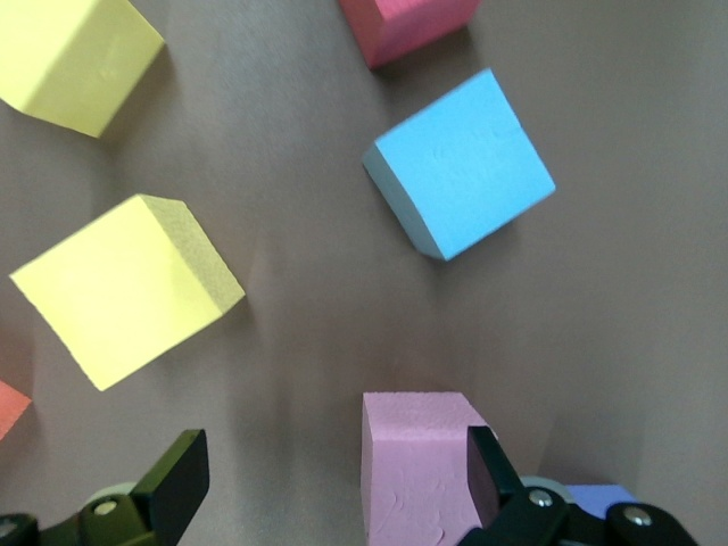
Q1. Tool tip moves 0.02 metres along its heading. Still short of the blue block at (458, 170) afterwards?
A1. Yes

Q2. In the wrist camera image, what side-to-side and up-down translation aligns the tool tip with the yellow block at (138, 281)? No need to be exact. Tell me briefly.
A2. 0.08 metres to the left and 0.05 metres up, roughly.

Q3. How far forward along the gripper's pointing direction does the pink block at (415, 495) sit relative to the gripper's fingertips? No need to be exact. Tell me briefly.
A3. Looks like 0.03 metres.

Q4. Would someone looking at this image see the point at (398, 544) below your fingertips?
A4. Yes.

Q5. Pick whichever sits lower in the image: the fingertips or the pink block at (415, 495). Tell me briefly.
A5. The pink block at (415, 495) is lower in the image.

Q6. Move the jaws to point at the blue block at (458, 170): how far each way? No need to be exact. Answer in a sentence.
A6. Slide 0.05 metres to the right and 0.10 metres up.

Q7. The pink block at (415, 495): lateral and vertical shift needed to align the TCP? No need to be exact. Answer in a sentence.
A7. I'd say 0.03 metres to the right and 0.05 metres down.

